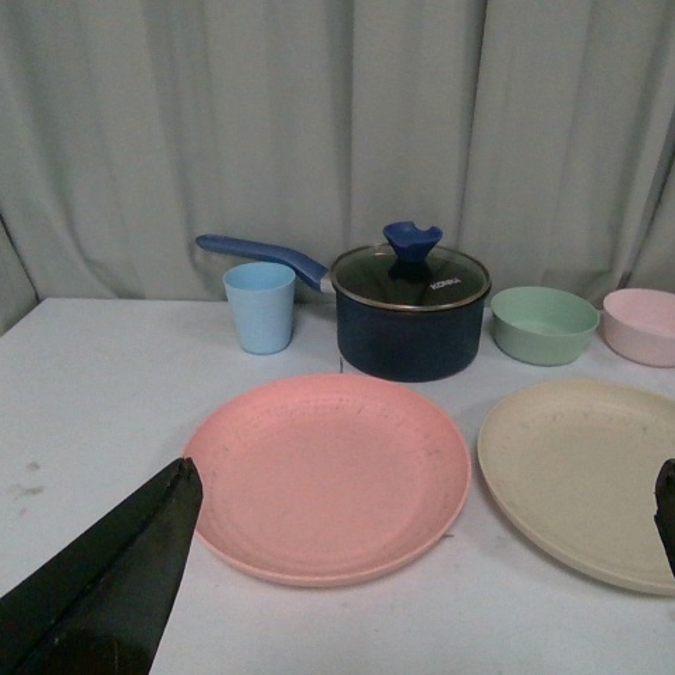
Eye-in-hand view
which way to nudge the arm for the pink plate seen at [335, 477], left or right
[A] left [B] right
[A]
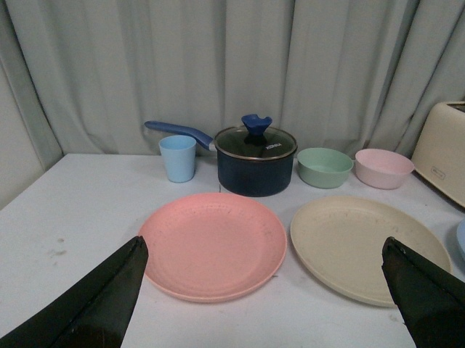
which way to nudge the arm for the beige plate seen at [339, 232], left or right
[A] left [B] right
[B]
